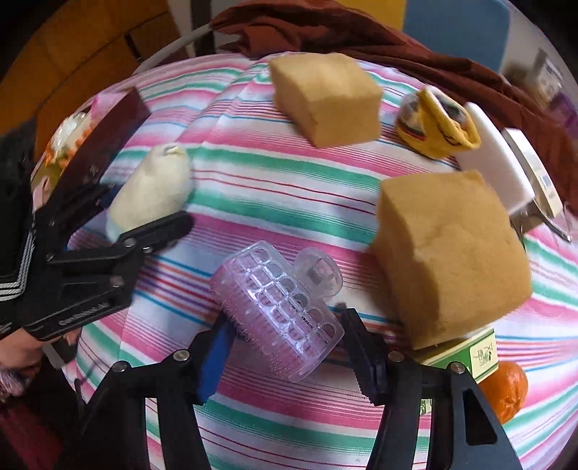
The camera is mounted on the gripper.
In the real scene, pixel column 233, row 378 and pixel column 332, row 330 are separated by 0.074 metres, point to point.
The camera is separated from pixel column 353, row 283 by 0.130 metres.
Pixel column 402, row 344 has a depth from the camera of 0.114 metres.
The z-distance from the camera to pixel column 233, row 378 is 0.118 metres.
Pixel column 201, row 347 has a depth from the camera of 0.073 metres.
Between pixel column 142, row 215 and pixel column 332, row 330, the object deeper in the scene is pixel column 142, row 215.
